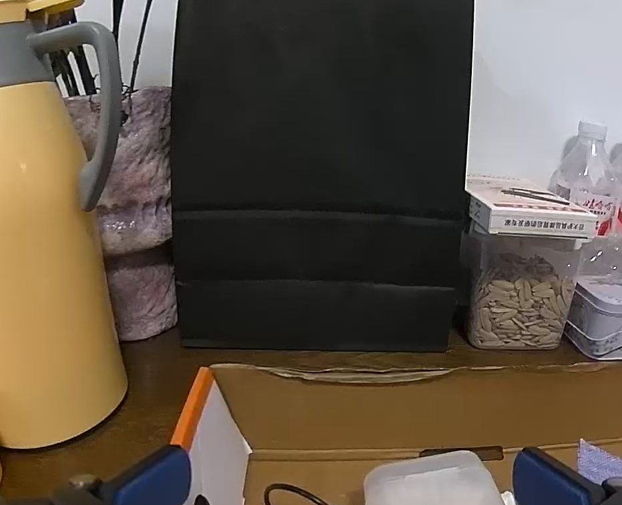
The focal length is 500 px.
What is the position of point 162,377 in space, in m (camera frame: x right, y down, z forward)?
(-0.131, 0.105, 0.408)

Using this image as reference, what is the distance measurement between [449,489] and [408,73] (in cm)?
31.5

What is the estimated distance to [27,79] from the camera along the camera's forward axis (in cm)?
27.7

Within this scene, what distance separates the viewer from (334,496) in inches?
10.61

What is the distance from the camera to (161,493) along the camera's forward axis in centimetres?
11.2

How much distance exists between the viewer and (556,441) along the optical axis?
0.978ft

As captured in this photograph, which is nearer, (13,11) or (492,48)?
(13,11)

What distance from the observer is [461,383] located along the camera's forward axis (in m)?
0.286

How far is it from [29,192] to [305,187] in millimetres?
225

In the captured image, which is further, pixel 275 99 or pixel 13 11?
pixel 275 99

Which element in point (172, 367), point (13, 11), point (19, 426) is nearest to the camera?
point (13, 11)

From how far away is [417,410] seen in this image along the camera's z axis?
29.1cm

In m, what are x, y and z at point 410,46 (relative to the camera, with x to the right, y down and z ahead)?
(0.078, -0.173, 0.379)

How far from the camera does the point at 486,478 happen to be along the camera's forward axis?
0.699 ft

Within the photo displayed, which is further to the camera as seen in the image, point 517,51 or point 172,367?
point 517,51

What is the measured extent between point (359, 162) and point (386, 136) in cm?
3.2

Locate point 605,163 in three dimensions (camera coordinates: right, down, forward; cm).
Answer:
(31.8, -11.0, 47.1)

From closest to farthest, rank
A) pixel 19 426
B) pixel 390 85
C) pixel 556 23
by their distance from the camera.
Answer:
pixel 19 426, pixel 390 85, pixel 556 23

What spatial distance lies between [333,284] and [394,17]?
9.39 inches

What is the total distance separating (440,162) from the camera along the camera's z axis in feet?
1.312

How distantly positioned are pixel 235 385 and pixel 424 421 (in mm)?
121

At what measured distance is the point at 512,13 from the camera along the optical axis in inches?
18.22

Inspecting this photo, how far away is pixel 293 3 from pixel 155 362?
1.108ft
